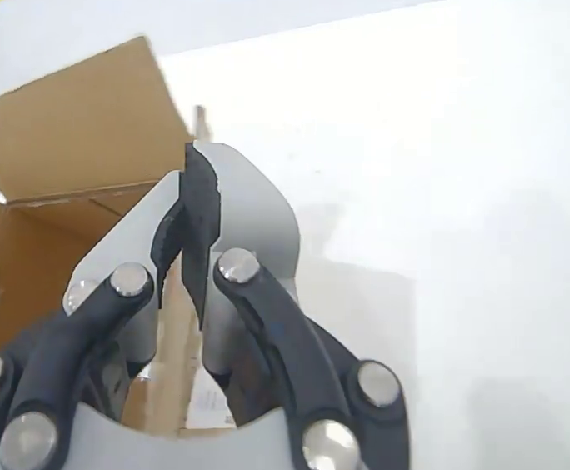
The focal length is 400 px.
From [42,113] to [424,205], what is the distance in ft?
1.192

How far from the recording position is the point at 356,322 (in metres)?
0.404

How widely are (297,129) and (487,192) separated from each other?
20.8cm

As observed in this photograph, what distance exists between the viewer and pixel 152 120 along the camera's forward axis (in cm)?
28.2

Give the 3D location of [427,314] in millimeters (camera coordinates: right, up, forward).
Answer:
(117, -66, 384)

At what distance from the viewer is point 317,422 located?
0.069 m

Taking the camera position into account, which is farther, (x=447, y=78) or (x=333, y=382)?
(x=447, y=78)

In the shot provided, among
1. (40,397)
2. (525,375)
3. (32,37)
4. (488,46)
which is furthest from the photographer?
(32,37)

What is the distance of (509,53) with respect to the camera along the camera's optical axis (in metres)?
0.416

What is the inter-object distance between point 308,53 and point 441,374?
0.386 m

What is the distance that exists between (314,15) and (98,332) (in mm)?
1466

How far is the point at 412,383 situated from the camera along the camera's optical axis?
1.229 ft

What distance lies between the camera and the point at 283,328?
0.266ft

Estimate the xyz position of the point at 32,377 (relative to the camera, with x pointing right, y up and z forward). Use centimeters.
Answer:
(-4.3, -2.5, 6.4)

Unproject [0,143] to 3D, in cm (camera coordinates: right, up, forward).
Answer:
(-29.3, 9.0, 35.3)

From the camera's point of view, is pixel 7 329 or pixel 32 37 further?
pixel 32 37

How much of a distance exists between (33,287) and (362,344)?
389mm

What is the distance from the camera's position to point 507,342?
35.8 cm

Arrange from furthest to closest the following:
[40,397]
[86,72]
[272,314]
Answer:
[86,72] → [272,314] → [40,397]

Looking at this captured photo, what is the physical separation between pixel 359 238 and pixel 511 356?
150mm

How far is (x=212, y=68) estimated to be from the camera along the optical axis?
0.579 metres

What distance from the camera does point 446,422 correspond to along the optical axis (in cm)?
35.9

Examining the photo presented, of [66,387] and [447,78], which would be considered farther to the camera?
[447,78]
